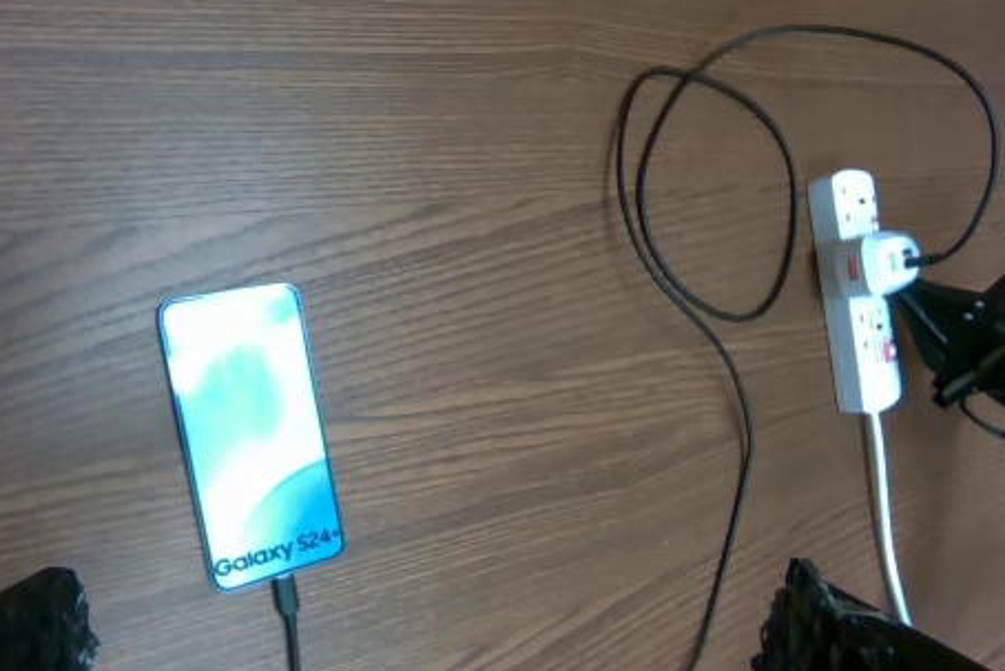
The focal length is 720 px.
Suppose a sheet of paper hides the photo's right half. Would most of the white adapter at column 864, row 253 be hidden?
Yes

Which direction, right or left, is a sideways-moving arm going if it passes over the phone before the white adapter?
Right

Would a camera move just long enough to touch the phone be too short to touch the white adapter?
Yes

Using a depth slice that isolates whichever of the phone and the white adapter is nearer, would the slice exclude the white adapter?
Yes

